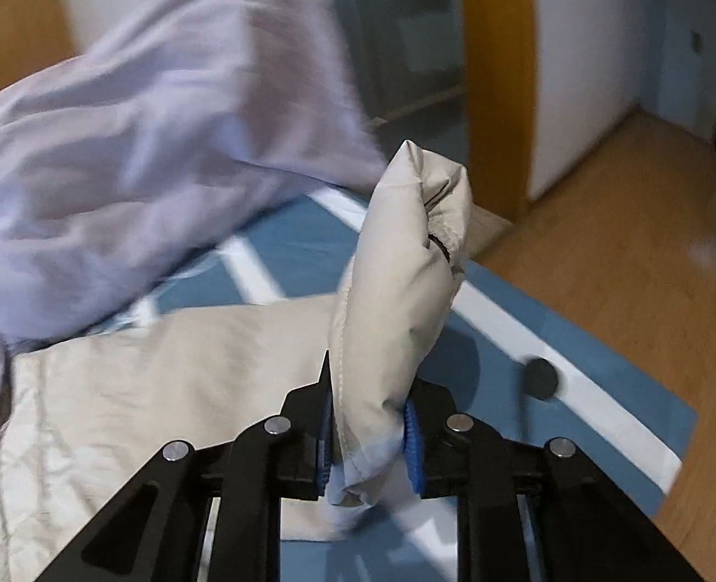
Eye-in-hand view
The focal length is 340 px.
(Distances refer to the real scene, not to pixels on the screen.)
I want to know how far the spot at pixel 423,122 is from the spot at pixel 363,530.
Around 123.9 centimetres.
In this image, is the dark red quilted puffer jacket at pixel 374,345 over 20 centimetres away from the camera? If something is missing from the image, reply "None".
None
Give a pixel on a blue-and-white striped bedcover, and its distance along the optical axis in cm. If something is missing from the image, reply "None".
533,340, 19.2 centimetres
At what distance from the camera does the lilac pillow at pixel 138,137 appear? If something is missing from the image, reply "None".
Approximately 27.5 centimetres.
